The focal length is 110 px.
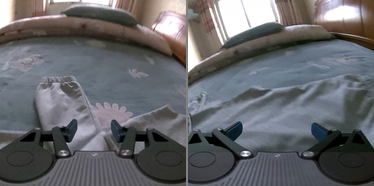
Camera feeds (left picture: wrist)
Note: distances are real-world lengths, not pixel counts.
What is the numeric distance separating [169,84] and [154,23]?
1.395 metres

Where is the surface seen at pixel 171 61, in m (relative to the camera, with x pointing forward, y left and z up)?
(0.753, -0.714, 0.299)

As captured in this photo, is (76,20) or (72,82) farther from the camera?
(76,20)

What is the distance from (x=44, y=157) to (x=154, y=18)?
2182 millimetres

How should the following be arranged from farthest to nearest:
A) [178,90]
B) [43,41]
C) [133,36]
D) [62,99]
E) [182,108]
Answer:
[133,36], [43,41], [178,90], [182,108], [62,99]

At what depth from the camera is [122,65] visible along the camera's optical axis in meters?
0.503

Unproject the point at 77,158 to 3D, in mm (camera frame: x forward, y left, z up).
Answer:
(53, 10, -38)

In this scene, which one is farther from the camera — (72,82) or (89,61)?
(89,61)

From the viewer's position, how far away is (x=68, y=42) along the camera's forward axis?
2.093 feet

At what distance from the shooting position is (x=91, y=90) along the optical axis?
34.4cm

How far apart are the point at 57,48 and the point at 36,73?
0.264m

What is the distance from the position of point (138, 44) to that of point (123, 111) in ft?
2.547

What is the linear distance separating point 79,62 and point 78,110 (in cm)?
28.2

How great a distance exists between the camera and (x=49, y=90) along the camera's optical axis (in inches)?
10.85

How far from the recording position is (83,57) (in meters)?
0.505

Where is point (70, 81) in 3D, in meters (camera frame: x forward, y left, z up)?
(0.313, 0.066, 0.036)

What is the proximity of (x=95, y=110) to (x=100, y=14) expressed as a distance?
0.809 metres

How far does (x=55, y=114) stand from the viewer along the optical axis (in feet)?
0.733

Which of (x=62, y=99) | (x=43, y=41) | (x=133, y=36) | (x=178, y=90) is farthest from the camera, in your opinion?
(x=133, y=36)

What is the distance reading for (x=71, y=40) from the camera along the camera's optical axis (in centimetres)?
68.0

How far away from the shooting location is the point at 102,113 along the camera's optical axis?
284 millimetres

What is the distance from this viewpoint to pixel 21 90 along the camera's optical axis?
30.2 centimetres

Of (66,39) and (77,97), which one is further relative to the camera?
(66,39)
